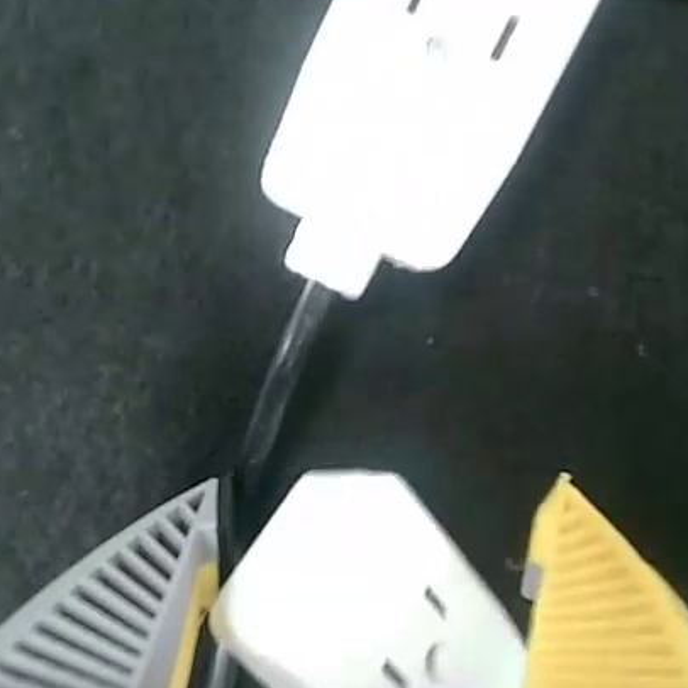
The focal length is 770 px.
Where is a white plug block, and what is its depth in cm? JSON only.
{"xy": [424, 88], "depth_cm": 9.6}
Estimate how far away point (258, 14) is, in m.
0.110
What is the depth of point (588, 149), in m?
0.119
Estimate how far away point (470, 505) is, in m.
0.129
